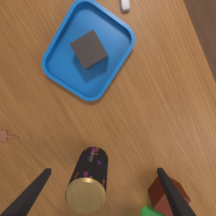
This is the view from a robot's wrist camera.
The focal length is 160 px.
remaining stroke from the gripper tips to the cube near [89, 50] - 15.5 centimeters
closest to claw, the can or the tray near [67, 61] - The can
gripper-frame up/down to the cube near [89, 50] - Up 13.1 centimeters
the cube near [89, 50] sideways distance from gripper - Left 3.4 centimeters
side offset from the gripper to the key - Left 23.8 centimeters
